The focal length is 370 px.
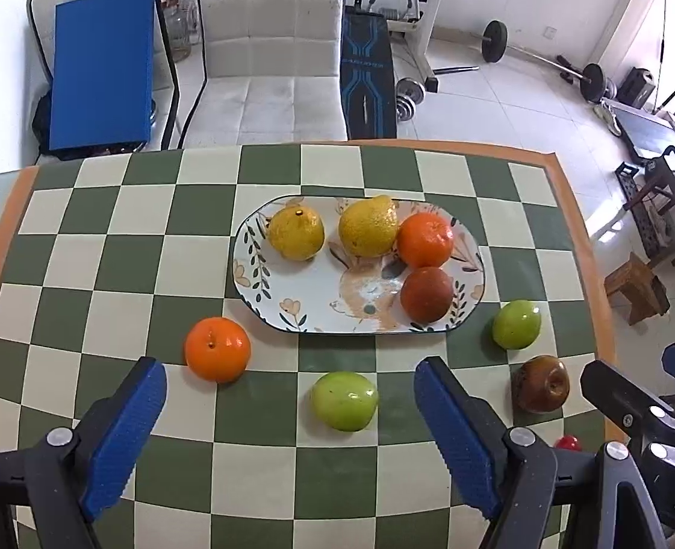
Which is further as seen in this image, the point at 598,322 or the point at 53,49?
the point at 53,49

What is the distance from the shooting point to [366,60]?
1420mm

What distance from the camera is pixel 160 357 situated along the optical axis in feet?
1.104

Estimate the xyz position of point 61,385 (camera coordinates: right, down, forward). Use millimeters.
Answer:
(-292, 125, 302)

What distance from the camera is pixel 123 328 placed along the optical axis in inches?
13.43

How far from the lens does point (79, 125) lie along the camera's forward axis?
2.326 ft

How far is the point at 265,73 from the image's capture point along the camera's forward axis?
3.094 ft

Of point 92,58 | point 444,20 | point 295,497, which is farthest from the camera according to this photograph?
point 444,20

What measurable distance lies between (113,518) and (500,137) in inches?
74.90

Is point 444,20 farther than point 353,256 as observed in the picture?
Yes

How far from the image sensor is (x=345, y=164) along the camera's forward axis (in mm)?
464

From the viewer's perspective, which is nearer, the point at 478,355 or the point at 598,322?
the point at 478,355

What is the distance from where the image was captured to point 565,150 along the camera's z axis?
165.1 cm

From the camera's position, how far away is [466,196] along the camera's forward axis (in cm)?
46.9

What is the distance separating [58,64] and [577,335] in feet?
3.995

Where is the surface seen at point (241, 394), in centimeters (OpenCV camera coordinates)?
(-9.0, 11.7, 33.5)

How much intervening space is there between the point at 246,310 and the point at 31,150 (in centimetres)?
93.6

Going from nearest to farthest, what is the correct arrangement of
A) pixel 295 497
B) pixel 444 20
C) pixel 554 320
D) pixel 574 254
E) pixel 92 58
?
pixel 295 497 < pixel 554 320 < pixel 574 254 < pixel 92 58 < pixel 444 20

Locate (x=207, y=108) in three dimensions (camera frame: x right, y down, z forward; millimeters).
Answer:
(-339, -445, 873)

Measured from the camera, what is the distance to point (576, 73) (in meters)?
1.900

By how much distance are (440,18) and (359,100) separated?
1.134 m

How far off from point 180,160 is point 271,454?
0.372 metres

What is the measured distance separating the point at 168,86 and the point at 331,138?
0.529 m
